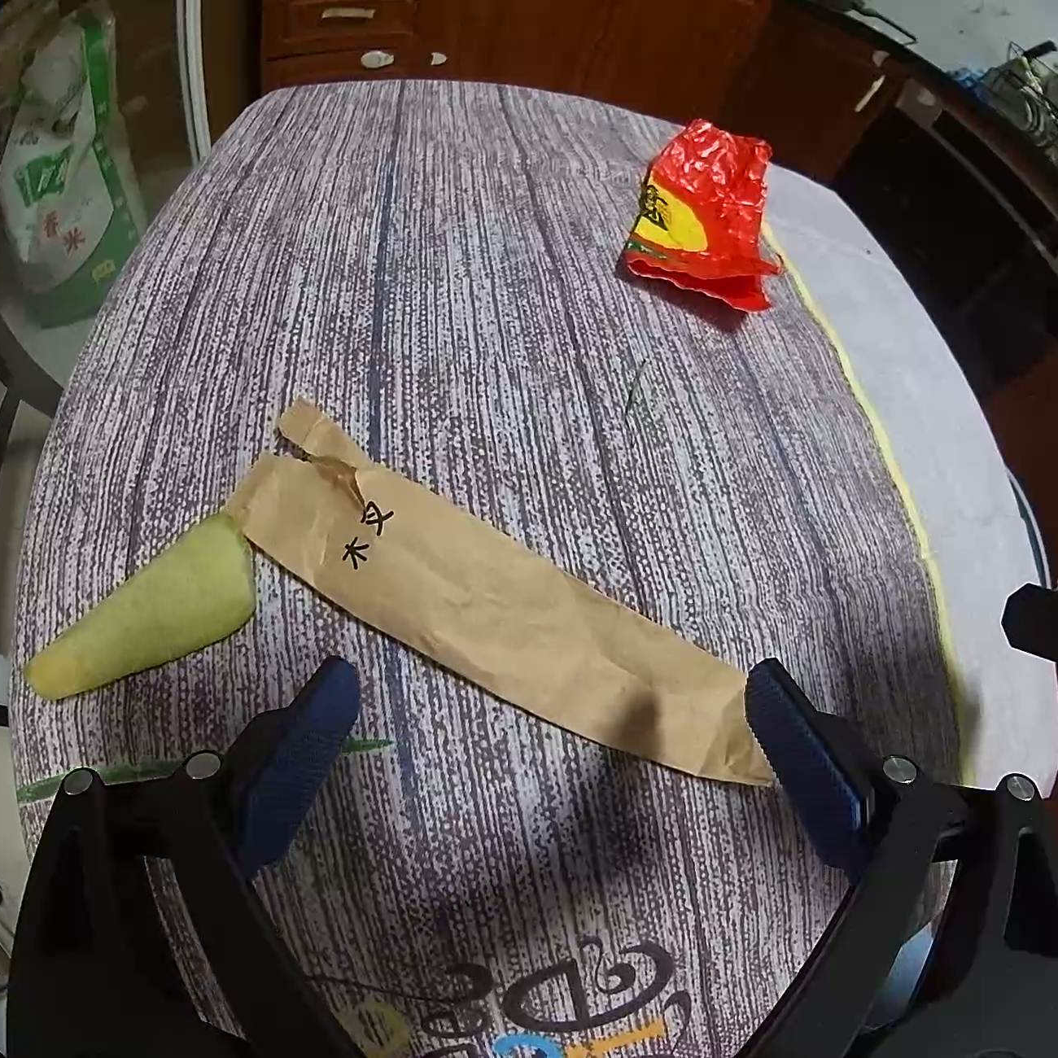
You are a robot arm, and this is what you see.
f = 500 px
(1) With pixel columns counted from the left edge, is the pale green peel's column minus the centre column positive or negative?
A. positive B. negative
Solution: B.
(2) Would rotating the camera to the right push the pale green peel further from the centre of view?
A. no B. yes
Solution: B.
